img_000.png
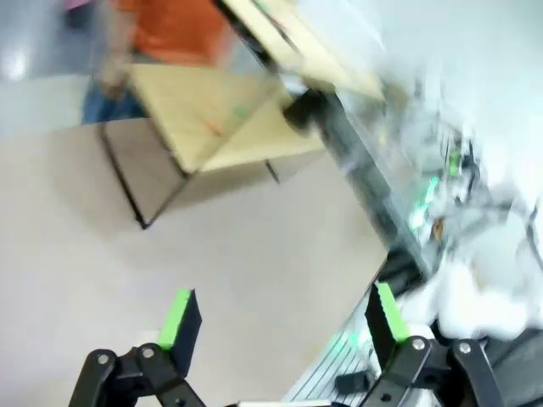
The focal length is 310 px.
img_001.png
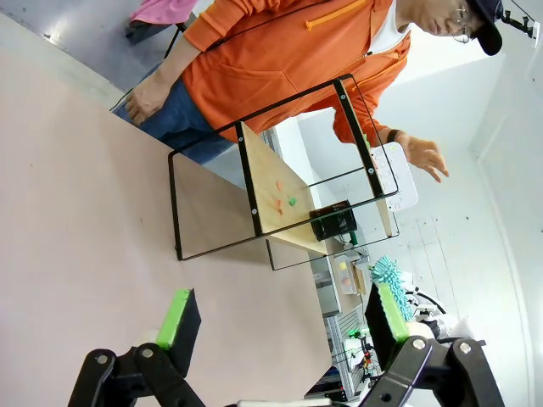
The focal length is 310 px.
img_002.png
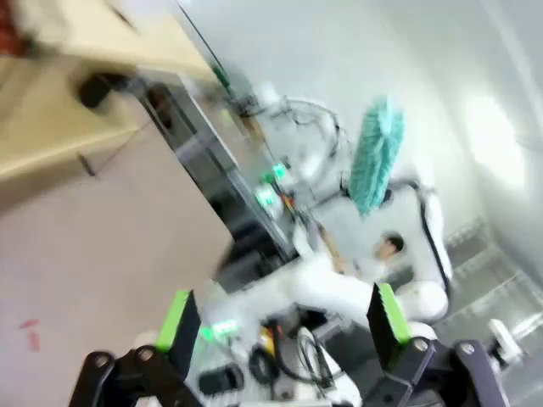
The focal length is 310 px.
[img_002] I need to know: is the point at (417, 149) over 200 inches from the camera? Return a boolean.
false

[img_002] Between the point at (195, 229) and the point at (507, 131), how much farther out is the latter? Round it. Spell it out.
forty-two inches

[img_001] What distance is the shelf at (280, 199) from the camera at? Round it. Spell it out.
twenty-two inches

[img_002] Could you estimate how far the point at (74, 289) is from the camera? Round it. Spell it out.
seventeen inches

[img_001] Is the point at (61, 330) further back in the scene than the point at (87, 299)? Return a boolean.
false

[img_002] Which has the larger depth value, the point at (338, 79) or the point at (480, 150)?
the point at (338, 79)

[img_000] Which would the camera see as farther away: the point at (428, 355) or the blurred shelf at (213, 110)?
the blurred shelf at (213, 110)

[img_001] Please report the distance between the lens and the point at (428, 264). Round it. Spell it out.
one hundred thirty-one inches

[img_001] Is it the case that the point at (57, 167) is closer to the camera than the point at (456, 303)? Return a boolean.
true

